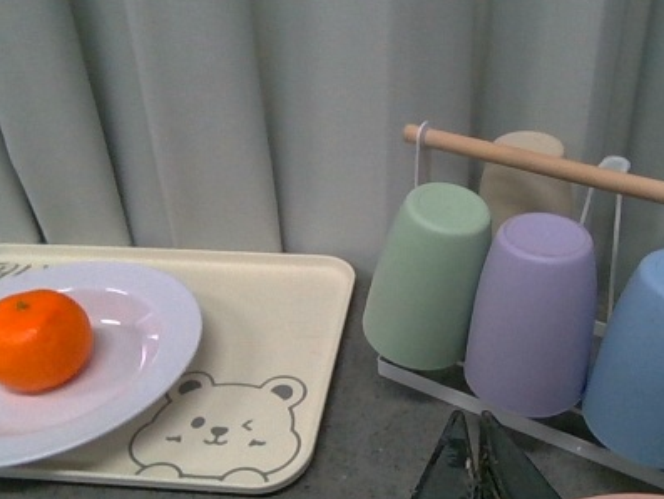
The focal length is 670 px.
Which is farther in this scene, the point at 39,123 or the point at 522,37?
the point at 39,123

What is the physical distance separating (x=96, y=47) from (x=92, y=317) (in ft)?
0.736

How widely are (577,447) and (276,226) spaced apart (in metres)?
0.341

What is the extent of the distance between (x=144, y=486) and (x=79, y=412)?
95mm

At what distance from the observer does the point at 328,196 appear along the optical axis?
61.1 centimetres

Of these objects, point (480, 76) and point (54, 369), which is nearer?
point (54, 369)

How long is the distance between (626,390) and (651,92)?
31.3 cm

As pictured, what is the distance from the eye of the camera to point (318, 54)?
540mm

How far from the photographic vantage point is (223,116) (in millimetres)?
568

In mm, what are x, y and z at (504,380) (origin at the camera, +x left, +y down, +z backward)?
(-102, 78, -383)

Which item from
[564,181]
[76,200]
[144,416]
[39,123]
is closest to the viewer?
[564,181]

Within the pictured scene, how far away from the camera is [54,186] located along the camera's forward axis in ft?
2.071

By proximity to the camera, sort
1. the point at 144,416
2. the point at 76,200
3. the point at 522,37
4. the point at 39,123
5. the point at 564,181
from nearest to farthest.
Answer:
the point at 564,181
the point at 144,416
the point at 522,37
the point at 39,123
the point at 76,200

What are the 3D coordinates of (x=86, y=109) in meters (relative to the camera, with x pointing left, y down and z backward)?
(0.207, -0.118, -0.594)

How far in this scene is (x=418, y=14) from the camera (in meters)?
0.498

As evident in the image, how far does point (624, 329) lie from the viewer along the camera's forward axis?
338mm

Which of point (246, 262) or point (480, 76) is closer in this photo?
point (480, 76)

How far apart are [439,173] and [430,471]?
431mm

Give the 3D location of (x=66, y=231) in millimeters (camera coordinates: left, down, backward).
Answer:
(253, -16, -668)

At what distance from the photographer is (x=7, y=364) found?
1.590 ft

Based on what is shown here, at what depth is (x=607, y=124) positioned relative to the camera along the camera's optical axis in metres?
0.543

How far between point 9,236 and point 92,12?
24.9cm

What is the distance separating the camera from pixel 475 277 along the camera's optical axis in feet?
1.285
